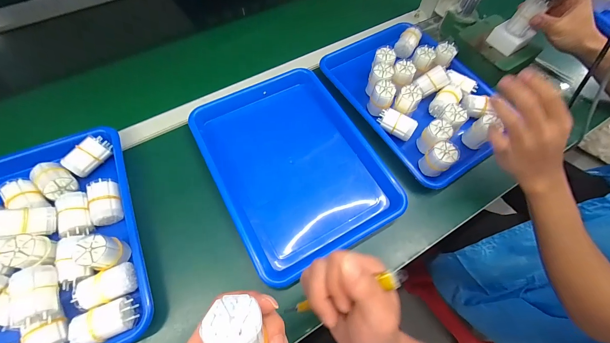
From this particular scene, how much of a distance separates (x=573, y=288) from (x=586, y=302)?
0.020 metres

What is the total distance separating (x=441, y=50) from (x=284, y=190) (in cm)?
39.9

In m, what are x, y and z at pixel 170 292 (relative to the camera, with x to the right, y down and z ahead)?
(-0.190, 0.171, 0.368)

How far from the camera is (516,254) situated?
0.539m

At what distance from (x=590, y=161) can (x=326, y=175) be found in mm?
1629

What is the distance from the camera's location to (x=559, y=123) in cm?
31.0

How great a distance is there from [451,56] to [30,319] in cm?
72.5

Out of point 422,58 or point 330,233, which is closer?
point 330,233

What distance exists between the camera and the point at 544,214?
0.369 meters

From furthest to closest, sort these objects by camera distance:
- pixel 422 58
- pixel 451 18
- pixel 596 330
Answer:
pixel 451 18
pixel 422 58
pixel 596 330

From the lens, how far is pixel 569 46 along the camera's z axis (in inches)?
18.82

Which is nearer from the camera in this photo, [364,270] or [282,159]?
[364,270]

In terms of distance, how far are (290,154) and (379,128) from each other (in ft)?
0.527

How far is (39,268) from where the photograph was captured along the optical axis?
31.4 centimetres

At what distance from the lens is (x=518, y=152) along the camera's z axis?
1.102 feet

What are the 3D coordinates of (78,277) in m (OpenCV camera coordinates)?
(-0.295, 0.139, 0.340)

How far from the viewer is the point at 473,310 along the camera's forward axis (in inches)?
26.78

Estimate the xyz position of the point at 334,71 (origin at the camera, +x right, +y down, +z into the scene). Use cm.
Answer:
(5.9, -19.7, 51.2)

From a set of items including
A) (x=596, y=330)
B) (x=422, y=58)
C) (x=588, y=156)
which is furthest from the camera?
(x=588, y=156)

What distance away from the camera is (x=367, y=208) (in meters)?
0.411

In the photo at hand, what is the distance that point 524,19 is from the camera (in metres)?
0.474

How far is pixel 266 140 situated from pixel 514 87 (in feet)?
1.181

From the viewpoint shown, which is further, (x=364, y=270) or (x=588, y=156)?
(x=588, y=156)
